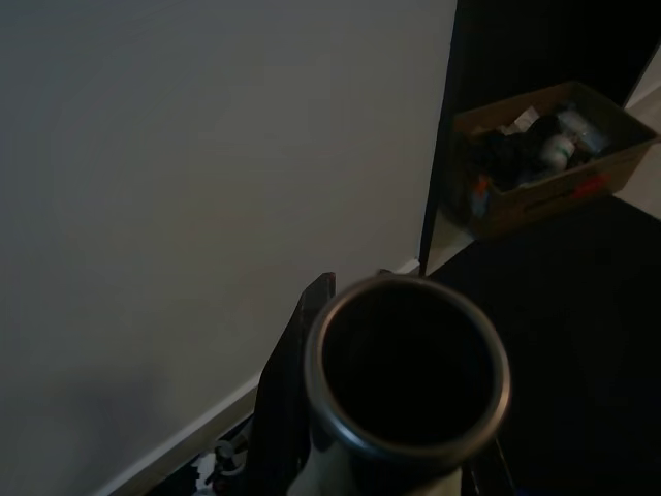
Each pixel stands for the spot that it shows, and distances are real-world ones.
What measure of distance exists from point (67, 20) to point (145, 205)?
14.4cm

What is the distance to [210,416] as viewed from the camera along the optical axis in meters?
0.63

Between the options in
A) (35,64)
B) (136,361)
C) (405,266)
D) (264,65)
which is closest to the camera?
(35,64)

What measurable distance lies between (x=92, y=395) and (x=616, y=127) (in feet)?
3.53

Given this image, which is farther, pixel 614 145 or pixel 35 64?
pixel 614 145

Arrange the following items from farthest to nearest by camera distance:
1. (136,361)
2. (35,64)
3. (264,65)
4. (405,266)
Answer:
(405,266) → (136,361) → (264,65) → (35,64)

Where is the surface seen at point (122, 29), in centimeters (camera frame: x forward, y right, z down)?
(25.4, -12.8, -13.6)

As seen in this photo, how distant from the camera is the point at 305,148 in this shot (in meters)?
0.41

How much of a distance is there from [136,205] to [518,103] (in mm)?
886

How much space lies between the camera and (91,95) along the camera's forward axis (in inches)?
10.50

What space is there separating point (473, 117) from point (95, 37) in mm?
820

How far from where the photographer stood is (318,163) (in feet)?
1.44

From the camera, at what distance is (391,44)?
0.40 m

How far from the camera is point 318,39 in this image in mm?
346

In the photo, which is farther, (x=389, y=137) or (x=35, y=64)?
(x=389, y=137)

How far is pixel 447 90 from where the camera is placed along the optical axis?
48.5 cm

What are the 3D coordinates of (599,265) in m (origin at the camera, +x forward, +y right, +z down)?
(0.824, 0.541, 0.031)

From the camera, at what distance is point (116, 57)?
0.26 metres

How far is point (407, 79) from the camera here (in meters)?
0.44

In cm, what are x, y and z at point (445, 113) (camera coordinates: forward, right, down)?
(50.9, 14.2, -16.8)

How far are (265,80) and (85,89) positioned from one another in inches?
5.30

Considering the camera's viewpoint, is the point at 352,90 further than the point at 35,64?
Yes

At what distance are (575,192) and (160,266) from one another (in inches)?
32.84
